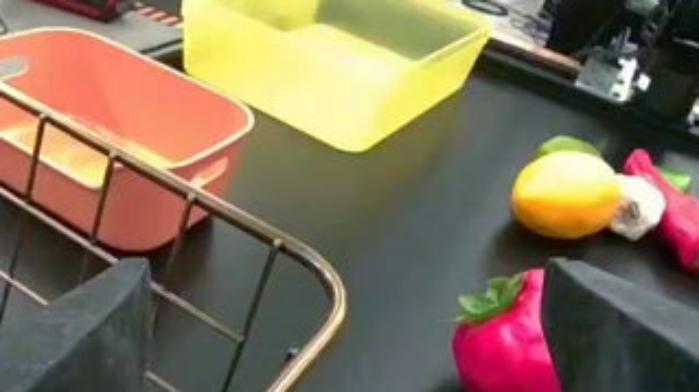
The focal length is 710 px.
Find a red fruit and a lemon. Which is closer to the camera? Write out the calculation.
Red fruit: pixel (507, 373), depth ≈ 28.2 cm
Lemon: pixel (566, 198), depth ≈ 44.2 cm
Compare the depths: 28.2 < 44.2
Closer: red fruit
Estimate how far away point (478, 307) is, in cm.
30.4
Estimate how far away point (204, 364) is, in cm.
30.9
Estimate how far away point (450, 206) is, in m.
0.476
